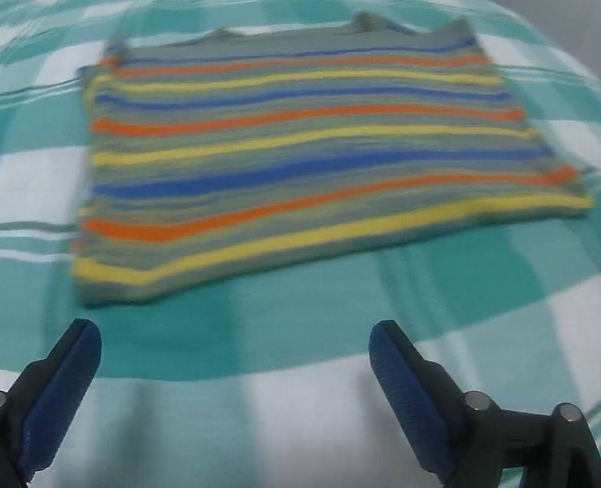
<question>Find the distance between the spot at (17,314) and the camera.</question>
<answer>5.7 in</answer>
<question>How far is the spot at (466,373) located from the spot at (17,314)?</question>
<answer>8.9 in</answer>
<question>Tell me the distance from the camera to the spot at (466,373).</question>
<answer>6.2 in</answer>
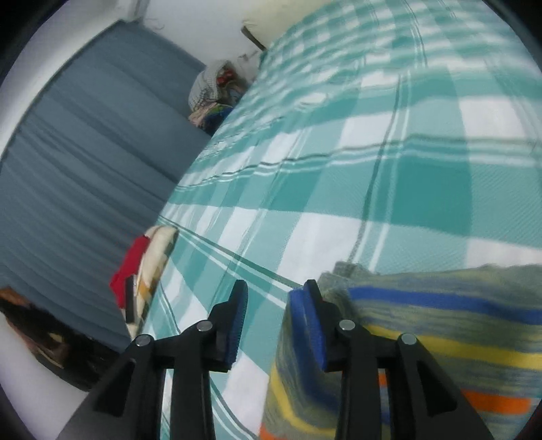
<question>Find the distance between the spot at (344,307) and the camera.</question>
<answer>5.6 in</answer>
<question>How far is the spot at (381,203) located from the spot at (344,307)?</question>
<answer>3.7 in</answer>
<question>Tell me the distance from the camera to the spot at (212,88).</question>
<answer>60.8 in</answer>
